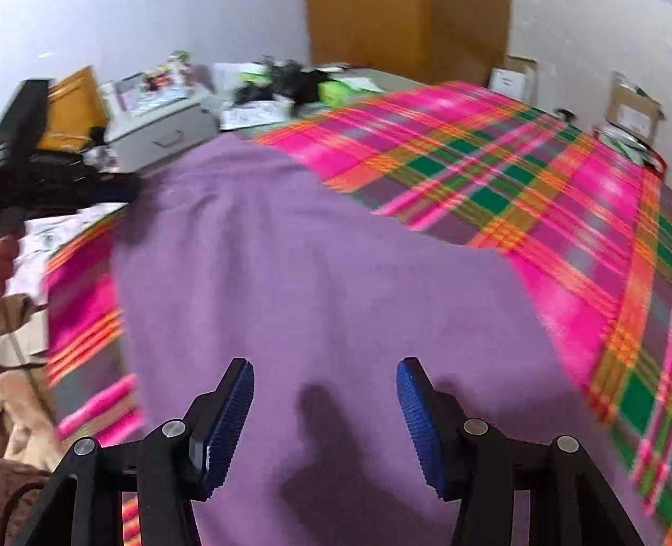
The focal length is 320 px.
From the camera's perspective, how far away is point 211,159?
28.5cm

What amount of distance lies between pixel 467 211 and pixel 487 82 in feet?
4.239

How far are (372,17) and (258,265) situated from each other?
1.246 m

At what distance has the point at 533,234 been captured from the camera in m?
0.239

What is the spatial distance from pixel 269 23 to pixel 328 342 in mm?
1689

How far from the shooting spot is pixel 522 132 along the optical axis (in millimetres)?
381

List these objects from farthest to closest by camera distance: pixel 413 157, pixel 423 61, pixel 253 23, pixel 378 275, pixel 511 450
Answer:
pixel 253 23 > pixel 423 61 > pixel 413 157 > pixel 378 275 > pixel 511 450

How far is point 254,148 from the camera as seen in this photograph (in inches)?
11.31

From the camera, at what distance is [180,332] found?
0.180 meters

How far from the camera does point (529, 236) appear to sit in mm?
237

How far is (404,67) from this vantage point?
100.1 cm

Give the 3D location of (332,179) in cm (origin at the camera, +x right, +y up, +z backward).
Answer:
(-0.3, 8.8, -29.9)

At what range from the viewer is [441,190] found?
0.282 metres

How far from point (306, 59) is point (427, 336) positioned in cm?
177.3

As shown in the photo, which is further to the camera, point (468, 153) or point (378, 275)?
point (468, 153)

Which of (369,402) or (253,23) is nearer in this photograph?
(369,402)

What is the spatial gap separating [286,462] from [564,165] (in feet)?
1.417

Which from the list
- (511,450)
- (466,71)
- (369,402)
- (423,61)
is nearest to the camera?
(511,450)

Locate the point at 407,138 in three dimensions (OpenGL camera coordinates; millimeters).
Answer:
(86, 160, -356)

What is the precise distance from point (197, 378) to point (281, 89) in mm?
764

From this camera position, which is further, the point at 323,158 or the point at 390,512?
the point at 323,158

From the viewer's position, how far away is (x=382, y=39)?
3.257 ft

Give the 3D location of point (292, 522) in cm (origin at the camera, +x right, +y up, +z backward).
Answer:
(-1.9, -11.4, -11.6)
